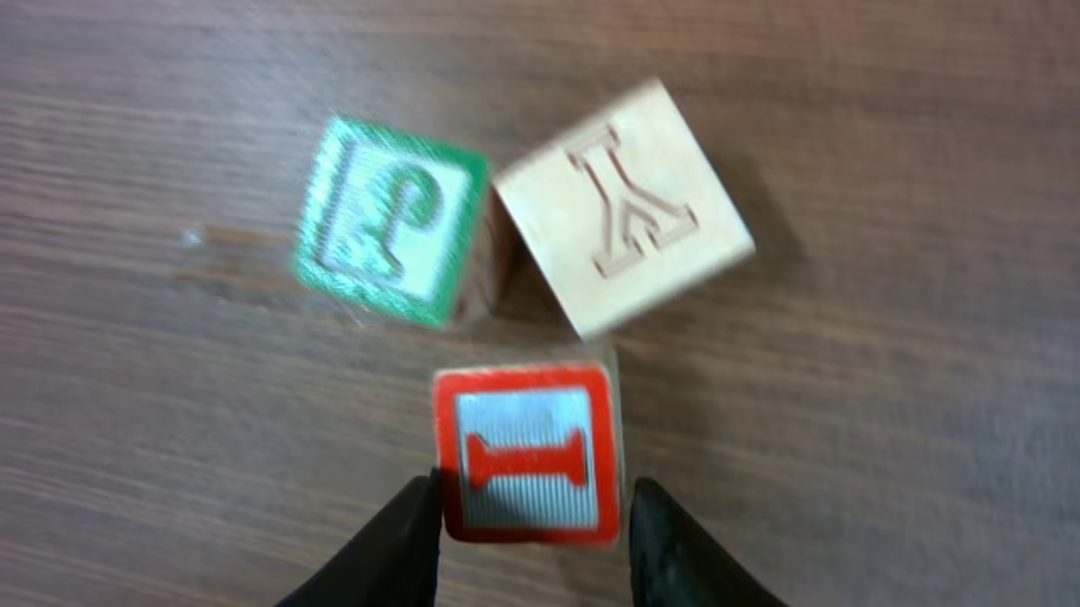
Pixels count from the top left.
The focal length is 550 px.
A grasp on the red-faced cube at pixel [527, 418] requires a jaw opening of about 3.0 cm.
